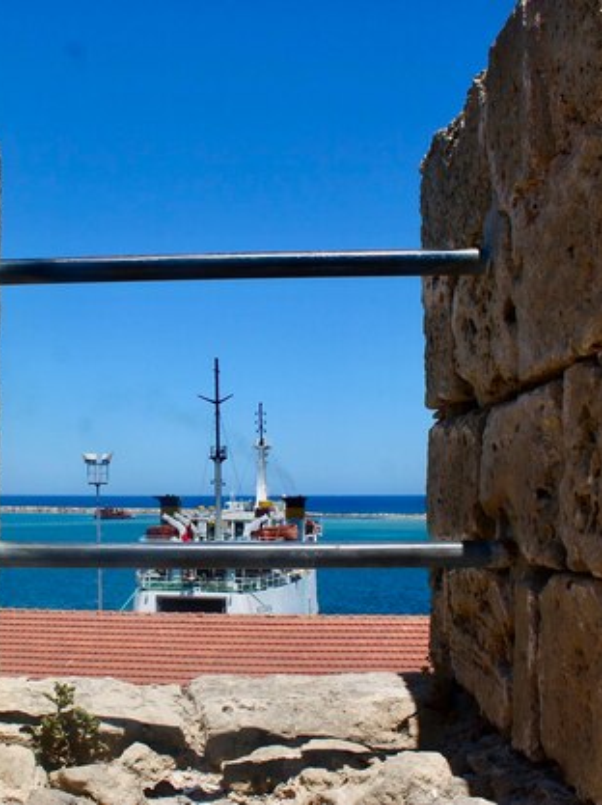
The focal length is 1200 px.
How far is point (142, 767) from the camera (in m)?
3.471
